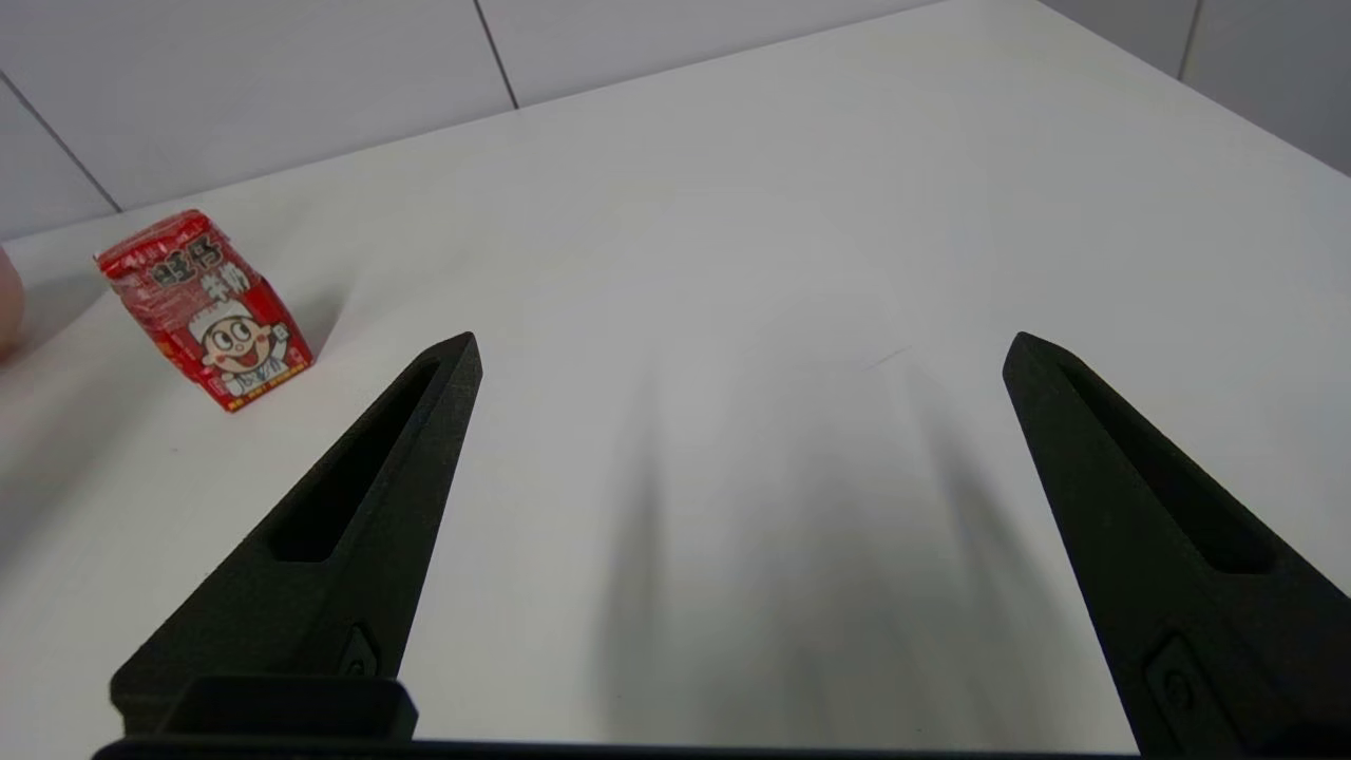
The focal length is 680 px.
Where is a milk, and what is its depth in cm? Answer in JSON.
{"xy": [205, 306], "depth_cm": 29.1}
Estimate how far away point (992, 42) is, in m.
0.452
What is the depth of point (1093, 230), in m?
0.294
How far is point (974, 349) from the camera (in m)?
0.258
